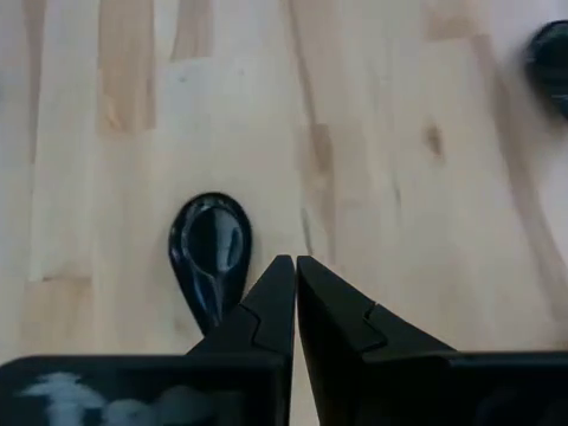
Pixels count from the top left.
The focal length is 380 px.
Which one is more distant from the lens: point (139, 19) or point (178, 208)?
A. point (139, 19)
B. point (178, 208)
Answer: A
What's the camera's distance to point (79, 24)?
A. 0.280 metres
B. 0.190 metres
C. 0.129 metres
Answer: A
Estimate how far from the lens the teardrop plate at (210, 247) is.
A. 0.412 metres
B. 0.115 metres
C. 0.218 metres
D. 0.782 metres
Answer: C
